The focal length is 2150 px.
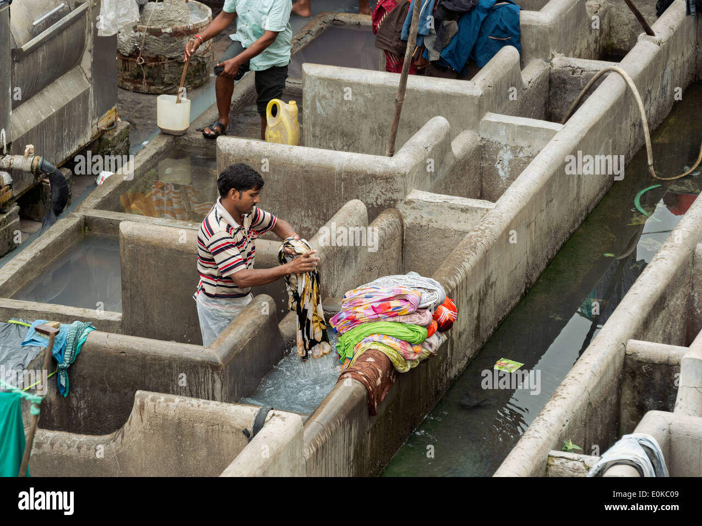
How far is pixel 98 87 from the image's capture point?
18888mm

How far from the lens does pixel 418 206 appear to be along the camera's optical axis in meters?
15.7

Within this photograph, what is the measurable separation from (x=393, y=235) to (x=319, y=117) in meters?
3.91

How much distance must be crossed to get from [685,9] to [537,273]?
6.28 meters

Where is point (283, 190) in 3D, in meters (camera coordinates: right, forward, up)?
(-0.51, 16.28, 0.55)

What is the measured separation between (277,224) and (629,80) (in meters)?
5.92

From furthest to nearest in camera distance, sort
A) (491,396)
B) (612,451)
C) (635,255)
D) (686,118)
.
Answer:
(686,118)
(635,255)
(491,396)
(612,451)

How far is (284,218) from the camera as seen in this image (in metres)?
16.5

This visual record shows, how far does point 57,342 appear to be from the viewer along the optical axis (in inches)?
487

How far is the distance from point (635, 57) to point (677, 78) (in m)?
2.43

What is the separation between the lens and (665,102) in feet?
72.0

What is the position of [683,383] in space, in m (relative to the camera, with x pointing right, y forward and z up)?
(1.71, 11.10, -0.62)

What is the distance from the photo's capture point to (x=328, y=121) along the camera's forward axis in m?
19.3

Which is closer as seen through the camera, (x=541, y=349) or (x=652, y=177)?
(x=541, y=349)

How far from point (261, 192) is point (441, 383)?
9.79ft

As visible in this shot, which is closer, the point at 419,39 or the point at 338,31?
the point at 419,39

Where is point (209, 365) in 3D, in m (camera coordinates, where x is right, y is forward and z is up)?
(-0.80, 12.19, -0.58)

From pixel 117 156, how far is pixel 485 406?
21.3 ft

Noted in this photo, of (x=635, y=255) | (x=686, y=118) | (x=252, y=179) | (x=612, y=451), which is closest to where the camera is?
(x=612, y=451)

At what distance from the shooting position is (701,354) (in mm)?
11080

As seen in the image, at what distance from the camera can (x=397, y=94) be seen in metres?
16.8

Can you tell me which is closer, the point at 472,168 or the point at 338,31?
the point at 472,168

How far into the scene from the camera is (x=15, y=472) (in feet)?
33.7
